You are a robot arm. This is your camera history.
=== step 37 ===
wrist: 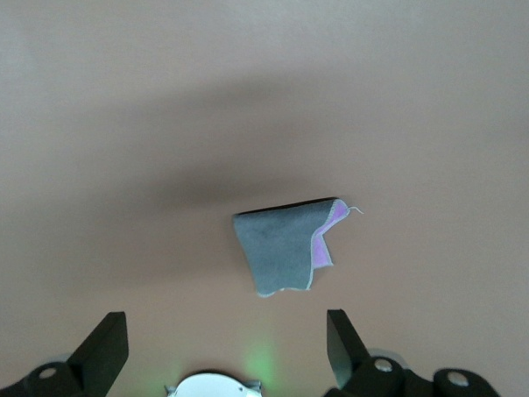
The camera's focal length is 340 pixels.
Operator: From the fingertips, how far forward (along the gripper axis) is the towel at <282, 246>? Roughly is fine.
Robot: approx. 318 millimeters
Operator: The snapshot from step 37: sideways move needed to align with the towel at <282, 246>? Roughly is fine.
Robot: 59 millimeters right
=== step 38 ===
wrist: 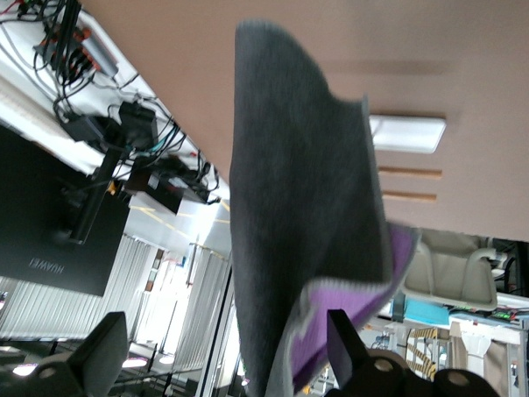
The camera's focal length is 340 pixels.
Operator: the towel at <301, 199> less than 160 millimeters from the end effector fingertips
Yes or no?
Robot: yes
